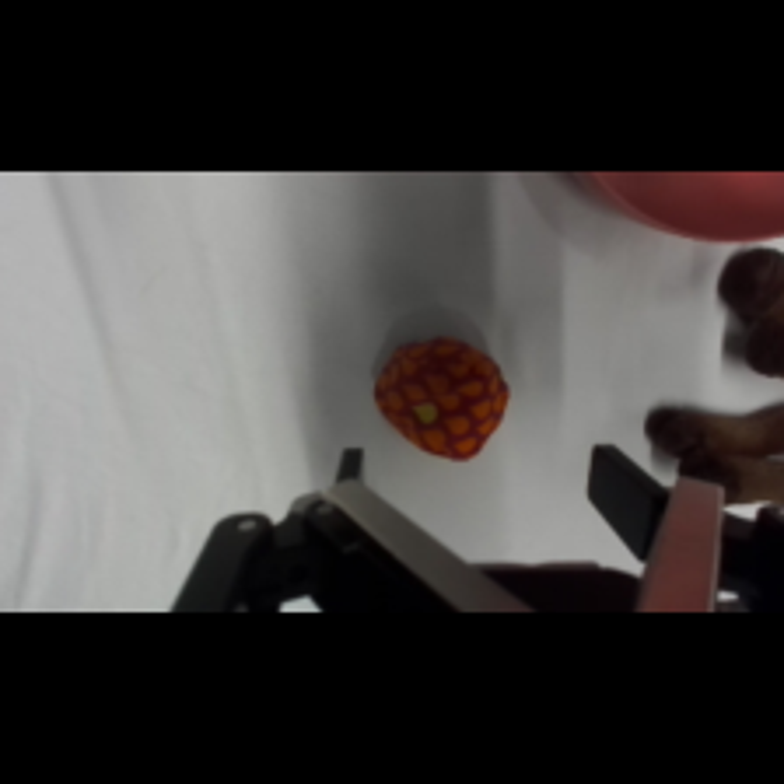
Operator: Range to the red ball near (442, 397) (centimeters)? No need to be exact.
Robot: Close to 22 cm.
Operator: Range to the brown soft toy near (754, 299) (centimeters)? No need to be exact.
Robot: Close to 23 cm.
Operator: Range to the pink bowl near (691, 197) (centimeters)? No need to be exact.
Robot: Close to 22 cm.
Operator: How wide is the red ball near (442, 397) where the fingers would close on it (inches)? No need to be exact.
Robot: The red ball near (442, 397): about 3 in.
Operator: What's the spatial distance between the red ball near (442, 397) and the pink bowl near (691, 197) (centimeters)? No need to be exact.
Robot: 16 cm or so.
